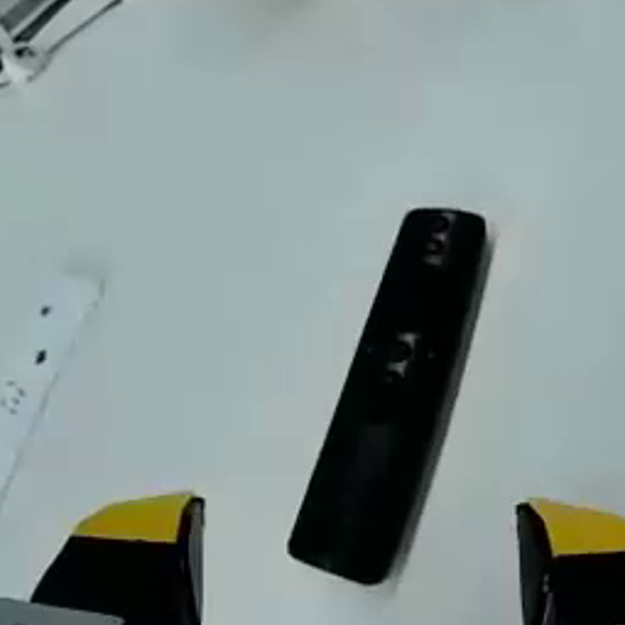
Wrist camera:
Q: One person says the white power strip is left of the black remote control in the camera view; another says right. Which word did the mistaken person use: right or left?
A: right
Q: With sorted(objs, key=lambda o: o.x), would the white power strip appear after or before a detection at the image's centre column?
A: before
